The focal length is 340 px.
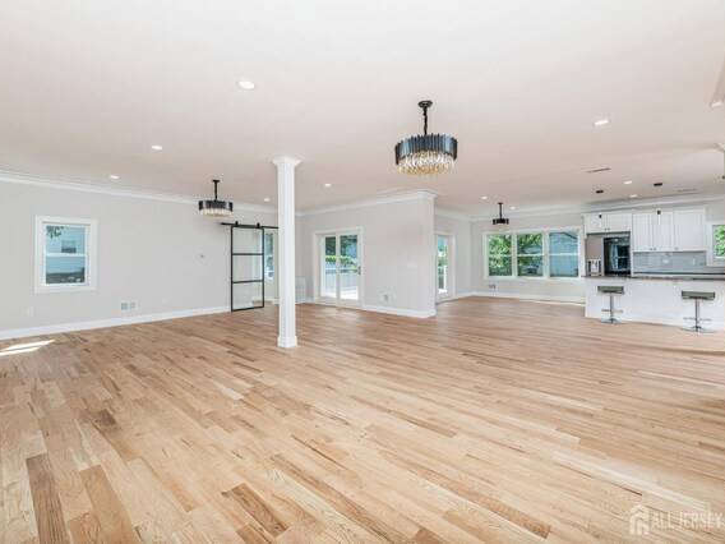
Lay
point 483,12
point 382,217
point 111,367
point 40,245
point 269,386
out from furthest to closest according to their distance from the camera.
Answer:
point 382,217
point 40,245
point 111,367
point 269,386
point 483,12

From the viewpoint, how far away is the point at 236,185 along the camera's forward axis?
259 inches

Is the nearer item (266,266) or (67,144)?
(67,144)

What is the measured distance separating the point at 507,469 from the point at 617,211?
9049 millimetres

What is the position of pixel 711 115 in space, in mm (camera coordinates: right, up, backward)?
(3613, 1621, -3637)

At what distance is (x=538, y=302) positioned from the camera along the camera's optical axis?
9693mm

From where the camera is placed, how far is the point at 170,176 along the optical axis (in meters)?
5.83

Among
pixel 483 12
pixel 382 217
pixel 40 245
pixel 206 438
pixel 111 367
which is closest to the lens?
pixel 483 12

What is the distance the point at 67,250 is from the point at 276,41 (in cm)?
641

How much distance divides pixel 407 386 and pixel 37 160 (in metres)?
5.91

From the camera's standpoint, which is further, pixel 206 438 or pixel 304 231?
pixel 304 231

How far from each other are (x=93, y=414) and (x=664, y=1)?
4.87 meters

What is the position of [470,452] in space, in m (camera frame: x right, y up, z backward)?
(0.70, -1.17, -2.25)

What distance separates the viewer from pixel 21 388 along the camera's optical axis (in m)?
3.38

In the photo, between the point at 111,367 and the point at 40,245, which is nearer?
the point at 111,367

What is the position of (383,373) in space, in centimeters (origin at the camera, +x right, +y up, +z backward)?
(23, -113, -384)

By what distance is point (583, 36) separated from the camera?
2299 mm

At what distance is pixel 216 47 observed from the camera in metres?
2.34

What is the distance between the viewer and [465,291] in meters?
11.1

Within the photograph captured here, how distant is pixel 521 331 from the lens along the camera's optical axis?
5989 mm

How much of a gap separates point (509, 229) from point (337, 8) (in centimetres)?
993

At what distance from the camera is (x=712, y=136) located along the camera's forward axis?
4233 mm

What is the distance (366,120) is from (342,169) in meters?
1.92
